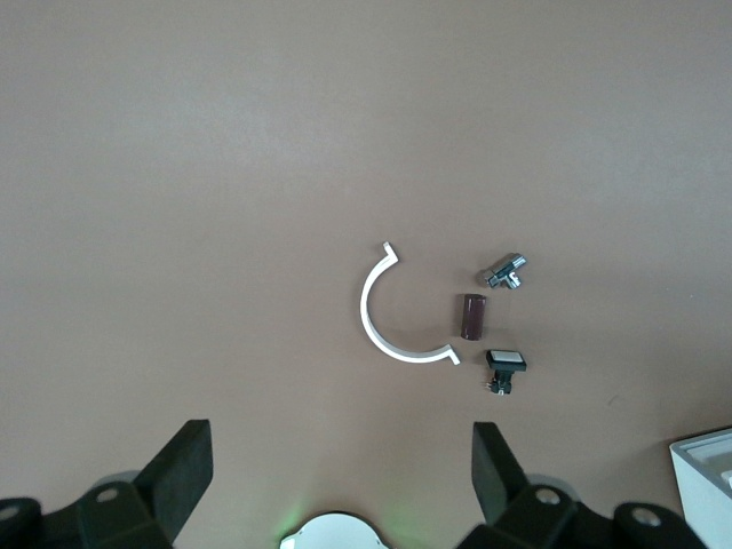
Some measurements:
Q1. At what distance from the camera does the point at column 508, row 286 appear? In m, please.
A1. 0.616 meters.

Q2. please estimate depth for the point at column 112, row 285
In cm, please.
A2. 65.3 centimeters.

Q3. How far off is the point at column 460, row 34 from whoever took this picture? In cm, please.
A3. 56.5 centimeters.

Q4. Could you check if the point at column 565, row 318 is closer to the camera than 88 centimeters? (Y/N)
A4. Y.

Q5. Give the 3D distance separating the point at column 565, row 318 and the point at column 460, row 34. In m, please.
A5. 0.411 meters.

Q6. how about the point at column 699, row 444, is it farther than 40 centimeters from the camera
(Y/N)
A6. Y.

